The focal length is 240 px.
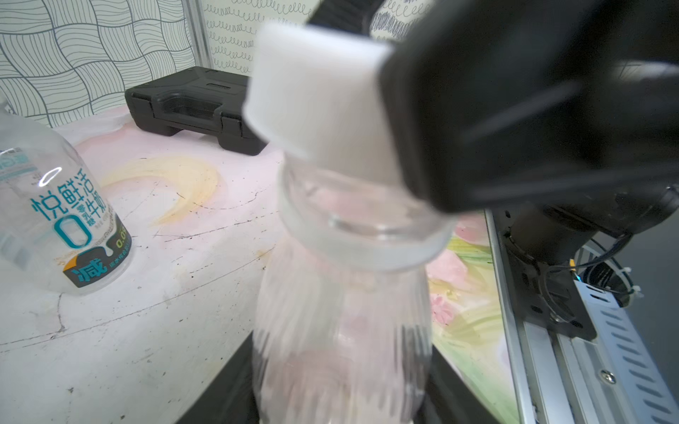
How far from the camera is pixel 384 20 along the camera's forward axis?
484 mm

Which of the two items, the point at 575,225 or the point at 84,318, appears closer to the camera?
the point at 84,318

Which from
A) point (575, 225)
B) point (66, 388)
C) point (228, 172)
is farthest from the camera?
point (228, 172)

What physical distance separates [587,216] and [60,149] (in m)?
0.43

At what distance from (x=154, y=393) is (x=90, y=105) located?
1.839ft

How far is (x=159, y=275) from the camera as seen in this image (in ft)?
0.78

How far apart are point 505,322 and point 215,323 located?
279 millimetres

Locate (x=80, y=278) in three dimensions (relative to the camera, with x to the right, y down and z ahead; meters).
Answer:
(-0.216, 0.058, 0.201)

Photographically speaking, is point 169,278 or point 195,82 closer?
point 169,278

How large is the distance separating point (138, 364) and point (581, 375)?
1.219 ft

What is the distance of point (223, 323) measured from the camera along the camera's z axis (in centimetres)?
21.1

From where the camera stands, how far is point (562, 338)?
23.2cm

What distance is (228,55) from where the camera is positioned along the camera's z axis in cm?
64.9

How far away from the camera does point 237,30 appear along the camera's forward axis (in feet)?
1.98

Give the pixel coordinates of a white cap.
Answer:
(319, 99)

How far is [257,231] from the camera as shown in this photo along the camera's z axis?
0.953 ft

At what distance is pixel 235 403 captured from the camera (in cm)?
6.4

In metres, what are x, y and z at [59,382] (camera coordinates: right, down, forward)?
(-0.198, 0.119, 0.171)
